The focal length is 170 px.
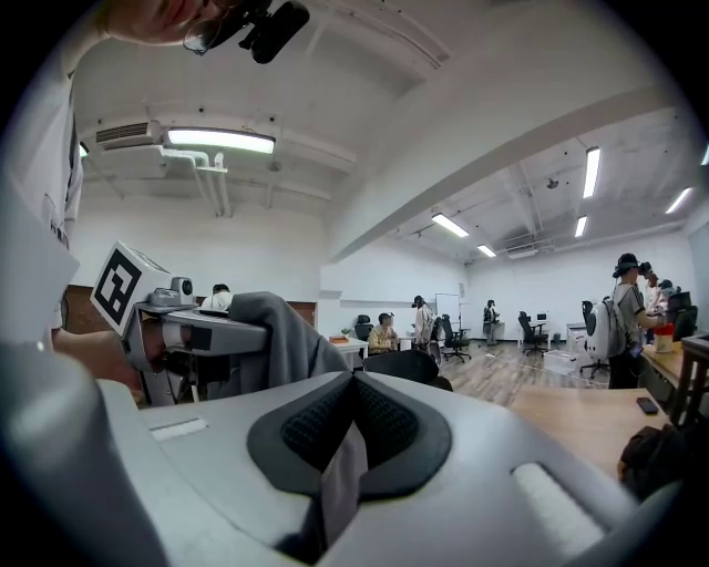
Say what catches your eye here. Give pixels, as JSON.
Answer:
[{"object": "garment", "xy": [338, 487]}]

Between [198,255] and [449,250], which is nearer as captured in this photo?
[198,255]

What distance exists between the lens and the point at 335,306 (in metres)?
3.200

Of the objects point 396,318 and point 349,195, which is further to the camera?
point 396,318

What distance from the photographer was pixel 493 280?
4851 millimetres

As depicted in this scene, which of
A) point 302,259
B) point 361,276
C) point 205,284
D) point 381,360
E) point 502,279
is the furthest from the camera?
point 502,279

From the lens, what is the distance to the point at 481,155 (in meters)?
0.765

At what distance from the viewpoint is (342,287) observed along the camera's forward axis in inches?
135.88

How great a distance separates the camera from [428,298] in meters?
4.682

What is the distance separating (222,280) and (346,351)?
7.607ft

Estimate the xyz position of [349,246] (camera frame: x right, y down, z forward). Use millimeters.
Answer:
(-57, -590, 2369)

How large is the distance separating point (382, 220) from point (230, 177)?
2480mm

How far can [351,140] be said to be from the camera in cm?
184.8

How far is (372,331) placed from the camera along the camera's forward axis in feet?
10.060

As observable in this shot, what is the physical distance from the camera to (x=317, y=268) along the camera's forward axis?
315.0 centimetres

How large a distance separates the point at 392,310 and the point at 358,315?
3.209ft

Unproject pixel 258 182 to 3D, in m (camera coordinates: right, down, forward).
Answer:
(-1.554, -1.730, 2.273)

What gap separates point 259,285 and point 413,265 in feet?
12.526
